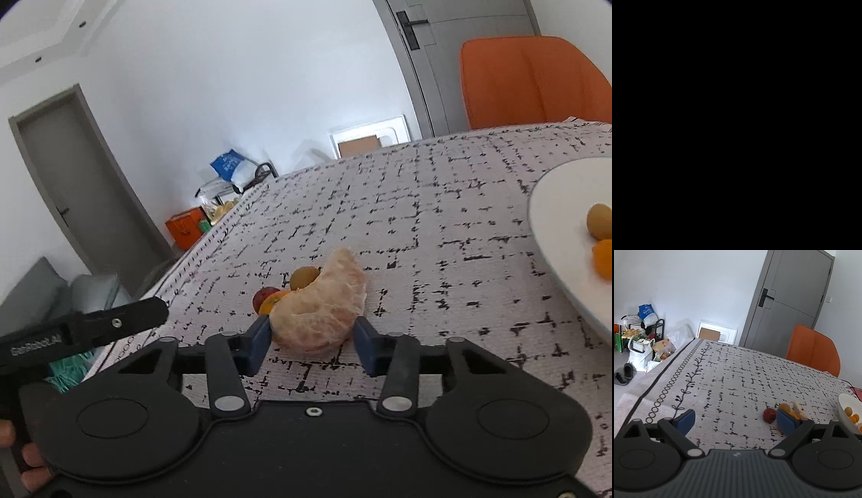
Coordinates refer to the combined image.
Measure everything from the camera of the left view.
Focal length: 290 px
Prompt: is the pale pink peeled pomelo segment near (x=319, y=307) thinner than 91 millimeters across
Answer yes or no.
Response: Yes.

Prompt: What is the depth value of the patterned tablecloth near (x=440, y=214)? I need it in millimeters.
Response: I'd say 229 millimeters.

Prompt: The white bowl near (x=554, y=214) is how far from the camera? I need it in millimeters.
Response: I'd estimate 141 millimeters.

